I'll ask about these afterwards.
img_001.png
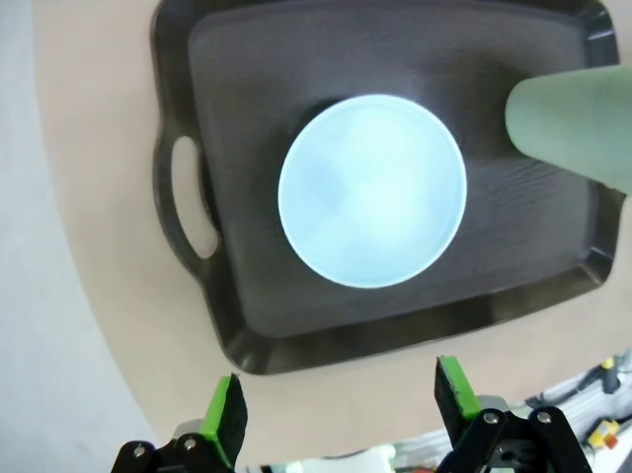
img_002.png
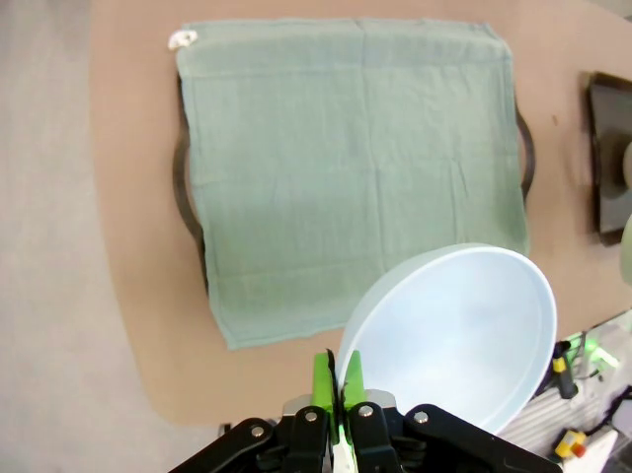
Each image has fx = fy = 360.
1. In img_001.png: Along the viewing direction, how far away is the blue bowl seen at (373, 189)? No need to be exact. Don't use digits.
Twenty-three centimetres
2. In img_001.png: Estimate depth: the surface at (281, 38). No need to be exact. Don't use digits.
Twenty-one centimetres
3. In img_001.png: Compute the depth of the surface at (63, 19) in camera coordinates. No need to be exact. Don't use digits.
Seventeen centimetres
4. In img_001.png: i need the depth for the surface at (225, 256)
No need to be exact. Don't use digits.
Twenty-six centimetres
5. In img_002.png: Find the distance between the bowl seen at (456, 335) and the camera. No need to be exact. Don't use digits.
Seventeen centimetres
